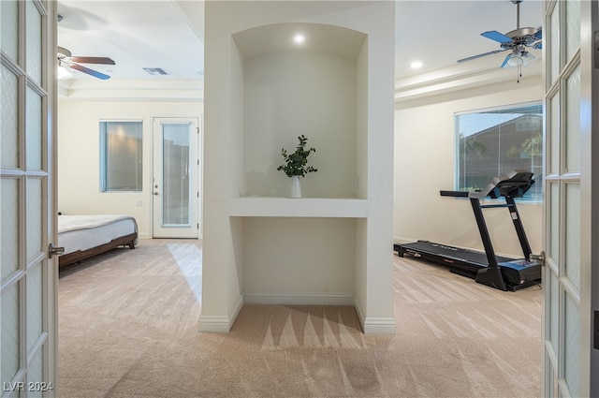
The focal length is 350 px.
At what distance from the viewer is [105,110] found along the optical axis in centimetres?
684

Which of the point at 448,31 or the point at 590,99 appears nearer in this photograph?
the point at 590,99

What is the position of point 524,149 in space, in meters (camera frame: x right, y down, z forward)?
(3.15, -0.69, 4.90)

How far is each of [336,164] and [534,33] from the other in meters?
2.15

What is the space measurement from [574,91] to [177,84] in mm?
6564

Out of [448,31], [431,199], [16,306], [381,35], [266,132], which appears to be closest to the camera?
[16,306]

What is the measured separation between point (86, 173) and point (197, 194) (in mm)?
2259

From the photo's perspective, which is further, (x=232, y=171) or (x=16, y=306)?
(x=232, y=171)

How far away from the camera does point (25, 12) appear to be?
1086 mm

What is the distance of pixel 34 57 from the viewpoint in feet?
3.80

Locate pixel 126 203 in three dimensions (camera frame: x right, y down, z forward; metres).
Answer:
(-3.39, 0.09, 6.88)

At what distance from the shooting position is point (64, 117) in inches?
267

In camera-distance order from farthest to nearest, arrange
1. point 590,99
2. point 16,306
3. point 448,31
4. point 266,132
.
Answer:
point 448,31
point 266,132
point 16,306
point 590,99

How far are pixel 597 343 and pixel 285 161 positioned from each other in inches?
101

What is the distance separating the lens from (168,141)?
6.86m

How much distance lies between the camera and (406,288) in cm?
371

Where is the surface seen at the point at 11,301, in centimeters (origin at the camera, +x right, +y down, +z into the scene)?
(-82, 29, 100)

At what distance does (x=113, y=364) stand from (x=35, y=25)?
1863mm

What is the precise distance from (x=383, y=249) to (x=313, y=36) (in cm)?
176

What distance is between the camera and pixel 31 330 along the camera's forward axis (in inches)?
44.7

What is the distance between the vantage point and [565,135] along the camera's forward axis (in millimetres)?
1067

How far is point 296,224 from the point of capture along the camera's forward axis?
10.4ft

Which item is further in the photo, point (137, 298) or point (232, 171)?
point (137, 298)
